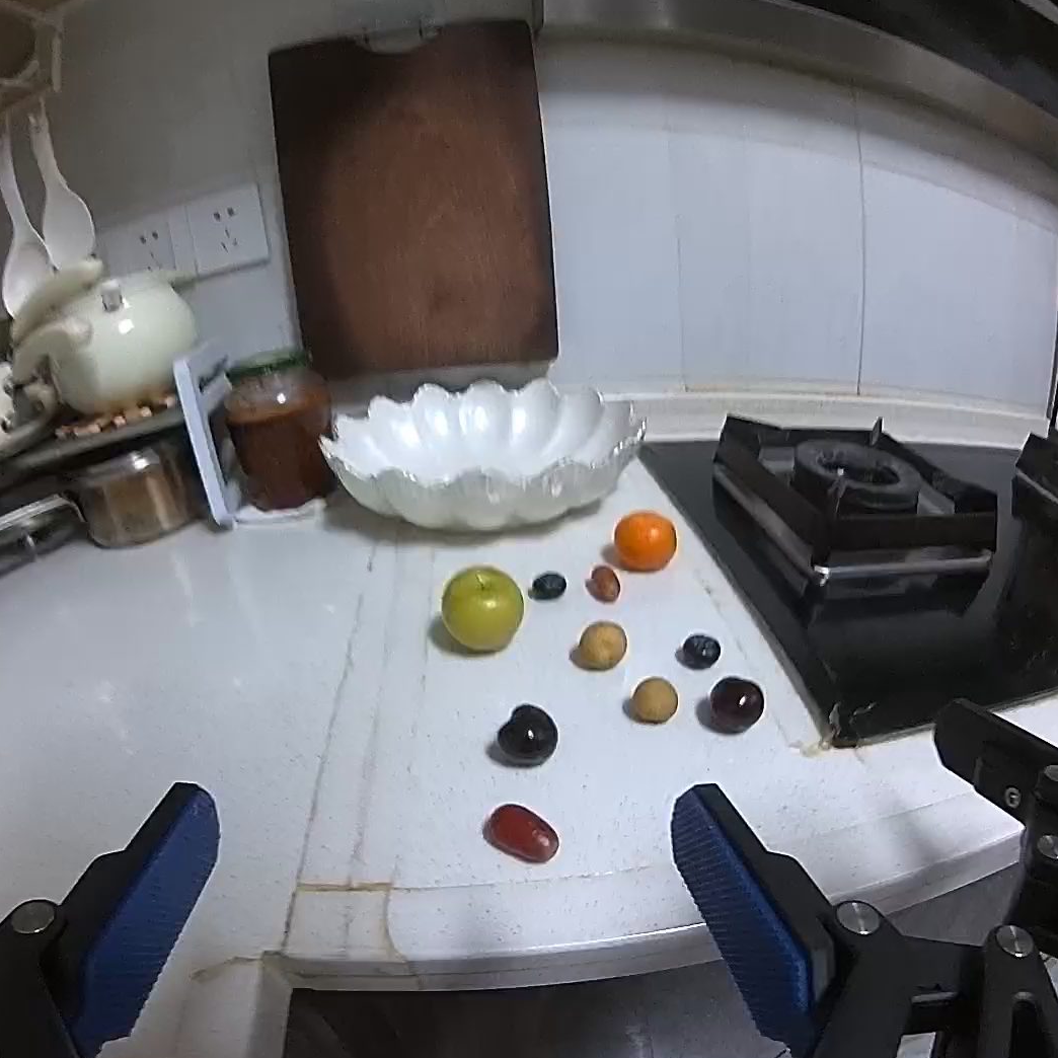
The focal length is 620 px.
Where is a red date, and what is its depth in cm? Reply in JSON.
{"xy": [523, 830], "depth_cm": 24.5}
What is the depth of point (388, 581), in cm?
45.2
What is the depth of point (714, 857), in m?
0.09
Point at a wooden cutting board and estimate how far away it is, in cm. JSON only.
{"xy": [417, 195], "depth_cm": 51.8}
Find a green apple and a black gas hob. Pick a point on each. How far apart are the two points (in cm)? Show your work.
Green apple: pixel (482, 608), depth: about 34.6 cm
Black gas hob: pixel (908, 539), depth: about 35.9 cm
Gap across the image: about 32.0 cm
Depth gap = 35.9 - 34.6 = 1.3 cm
Straight-line distance = sqrt(gap across the image^2 + depth gap^2) = sqrt(32.0^2 + 1.3^2) = 32.0 cm
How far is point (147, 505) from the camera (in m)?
0.55
